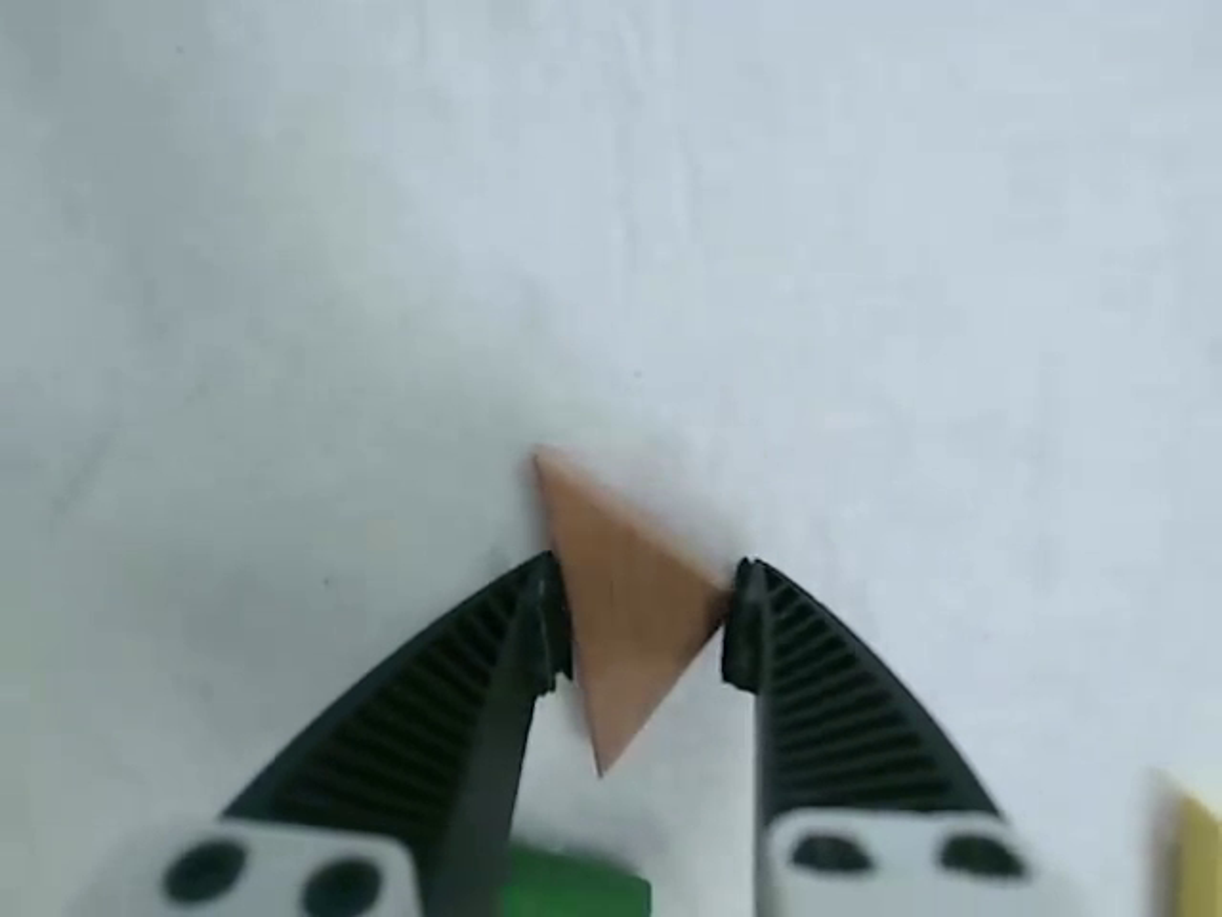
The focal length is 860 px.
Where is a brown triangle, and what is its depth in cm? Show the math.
Pixel: (646, 606)
Edge pixels: (571, 611), (717, 581)
Size in the image = √((717 − 571)² + (611 − 581)²) = 149 px
Physical size ≈ 2.1 cm
Depth = focal length × physical size ÷ size in the image = 860 × 2.1 ÷ 149 = 12.1 cm
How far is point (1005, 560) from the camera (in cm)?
12.5
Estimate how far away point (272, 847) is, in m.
0.074
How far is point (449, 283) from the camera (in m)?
0.117
